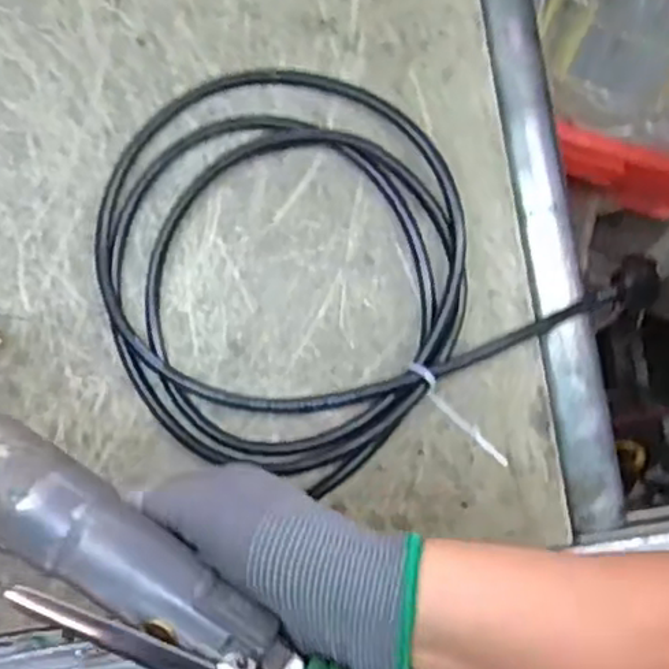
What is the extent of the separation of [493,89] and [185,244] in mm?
213

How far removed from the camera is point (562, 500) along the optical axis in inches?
21.02

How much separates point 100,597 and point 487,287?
0.315 meters

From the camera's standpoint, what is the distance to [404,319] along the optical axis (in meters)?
0.535

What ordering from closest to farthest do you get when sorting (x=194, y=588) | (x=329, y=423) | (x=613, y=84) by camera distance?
(x=194, y=588)
(x=329, y=423)
(x=613, y=84)

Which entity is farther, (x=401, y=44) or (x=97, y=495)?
(x=401, y=44)

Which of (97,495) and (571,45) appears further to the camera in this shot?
(571,45)

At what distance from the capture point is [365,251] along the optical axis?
0.535 metres

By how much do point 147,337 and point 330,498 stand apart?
0.153 meters

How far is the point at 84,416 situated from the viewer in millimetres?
537

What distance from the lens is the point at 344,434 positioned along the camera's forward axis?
524 mm

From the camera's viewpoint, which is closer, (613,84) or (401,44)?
(401,44)

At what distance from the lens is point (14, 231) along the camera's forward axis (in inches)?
21.36

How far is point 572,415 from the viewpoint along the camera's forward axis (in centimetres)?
54.9

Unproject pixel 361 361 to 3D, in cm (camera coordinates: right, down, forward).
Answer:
(1.7, 1.7, 53.5)

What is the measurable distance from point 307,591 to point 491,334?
0.260m

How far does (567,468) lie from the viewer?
0.555 m

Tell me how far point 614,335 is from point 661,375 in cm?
7.5

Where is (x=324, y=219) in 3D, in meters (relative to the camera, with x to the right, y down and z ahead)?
(-0.006, -0.071, 0.537)

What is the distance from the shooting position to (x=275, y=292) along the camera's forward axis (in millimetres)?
538

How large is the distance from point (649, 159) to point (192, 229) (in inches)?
14.35

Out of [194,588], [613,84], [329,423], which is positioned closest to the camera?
[194,588]

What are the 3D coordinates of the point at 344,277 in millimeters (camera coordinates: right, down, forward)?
(6, -36, 536)
